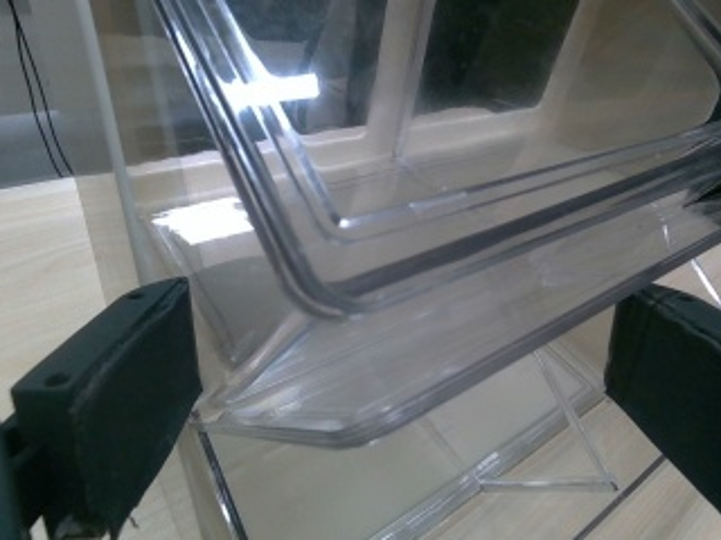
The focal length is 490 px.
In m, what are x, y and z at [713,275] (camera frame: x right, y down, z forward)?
(0.315, 0.005, 0.440)

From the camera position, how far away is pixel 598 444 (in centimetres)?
28.4

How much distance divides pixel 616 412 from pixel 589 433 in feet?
0.10

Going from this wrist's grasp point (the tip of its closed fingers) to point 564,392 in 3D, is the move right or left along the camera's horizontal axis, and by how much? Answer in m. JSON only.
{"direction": "right", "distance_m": 0.120}

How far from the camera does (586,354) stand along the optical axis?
0.33 meters

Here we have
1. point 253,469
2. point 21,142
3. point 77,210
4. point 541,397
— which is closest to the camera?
point 253,469

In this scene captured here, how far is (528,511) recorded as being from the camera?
24.7 centimetres

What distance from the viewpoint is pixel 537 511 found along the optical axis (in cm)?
24.7

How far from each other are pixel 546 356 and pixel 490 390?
0.183ft

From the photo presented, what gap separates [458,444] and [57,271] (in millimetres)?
276

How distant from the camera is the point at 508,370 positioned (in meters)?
0.32

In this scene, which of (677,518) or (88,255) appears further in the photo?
(88,255)

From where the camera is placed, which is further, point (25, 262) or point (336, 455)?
point (25, 262)

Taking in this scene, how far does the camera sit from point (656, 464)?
0.28 metres

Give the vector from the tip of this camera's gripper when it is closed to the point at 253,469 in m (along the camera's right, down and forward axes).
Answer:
(-0.061, 0.091, 0.127)

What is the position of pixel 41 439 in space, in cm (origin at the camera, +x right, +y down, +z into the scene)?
(-4.1, 2.2, 6.2)

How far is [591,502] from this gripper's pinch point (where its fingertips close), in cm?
21.6

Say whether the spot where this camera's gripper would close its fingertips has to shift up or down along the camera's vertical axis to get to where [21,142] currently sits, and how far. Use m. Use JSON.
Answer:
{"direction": "up", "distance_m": 0.343}

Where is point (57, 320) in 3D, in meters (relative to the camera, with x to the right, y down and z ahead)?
(-0.182, 0.030, 0.289)

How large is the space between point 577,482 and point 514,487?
1.48 inches

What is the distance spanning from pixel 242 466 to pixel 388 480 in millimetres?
74

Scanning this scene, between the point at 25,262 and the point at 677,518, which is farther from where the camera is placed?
the point at 25,262

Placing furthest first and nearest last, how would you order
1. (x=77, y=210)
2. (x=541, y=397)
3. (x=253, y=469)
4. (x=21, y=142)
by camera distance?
(x=21, y=142) → (x=77, y=210) → (x=541, y=397) → (x=253, y=469)

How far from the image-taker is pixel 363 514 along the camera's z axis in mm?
233

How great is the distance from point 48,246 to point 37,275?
31mm

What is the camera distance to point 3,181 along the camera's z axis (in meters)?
1.20

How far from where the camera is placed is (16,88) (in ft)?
3.88
